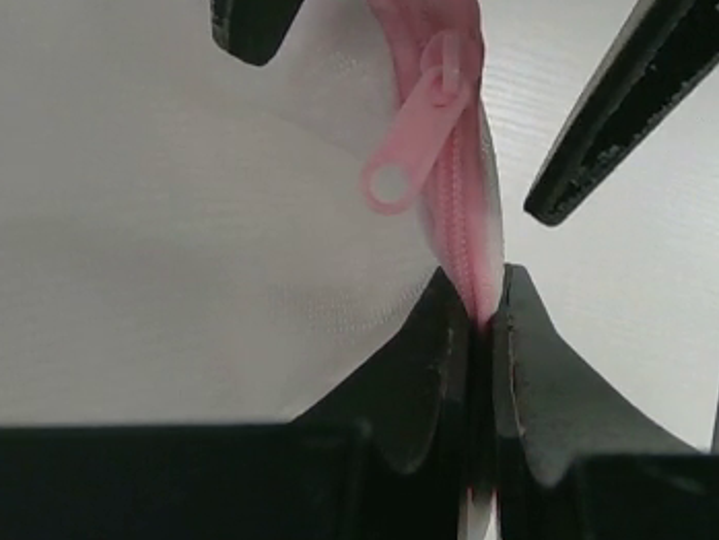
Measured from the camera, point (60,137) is 26.3cm away.
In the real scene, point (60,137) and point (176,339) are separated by 7.3cm, point to point.
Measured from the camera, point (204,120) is 27.4cm away.
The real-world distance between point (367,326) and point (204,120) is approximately 8.9cm.
